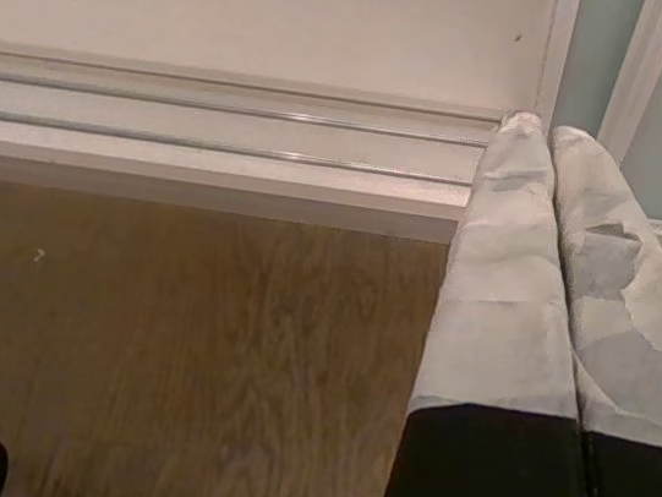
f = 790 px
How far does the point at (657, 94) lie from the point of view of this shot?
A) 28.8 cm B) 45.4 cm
B) 45.4 cm
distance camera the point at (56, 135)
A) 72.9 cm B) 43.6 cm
A) 72.9 cm
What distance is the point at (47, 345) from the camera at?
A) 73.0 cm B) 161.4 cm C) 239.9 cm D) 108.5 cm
A) 73.0 cm
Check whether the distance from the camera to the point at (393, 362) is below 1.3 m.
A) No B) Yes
B) Yes
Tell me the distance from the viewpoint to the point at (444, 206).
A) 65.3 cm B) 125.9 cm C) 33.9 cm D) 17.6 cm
A) 65.3 cm
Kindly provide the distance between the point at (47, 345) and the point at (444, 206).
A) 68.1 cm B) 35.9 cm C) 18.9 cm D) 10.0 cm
B) 35.9 cm
